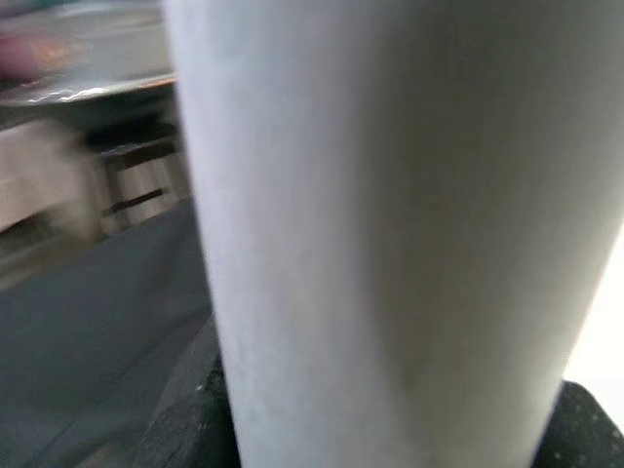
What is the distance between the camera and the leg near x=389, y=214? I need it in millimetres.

Maybe 44 millimetres.

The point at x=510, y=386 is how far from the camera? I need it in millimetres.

Estimated at 57 millimetres.

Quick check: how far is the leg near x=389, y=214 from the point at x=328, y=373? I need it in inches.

The distance is about 1.0 inches.

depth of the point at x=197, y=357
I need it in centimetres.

I'd say 6.6 centimetres.

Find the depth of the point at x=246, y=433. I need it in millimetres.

I'd say 65 millimetres.

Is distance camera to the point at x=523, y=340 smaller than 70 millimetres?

Yep.

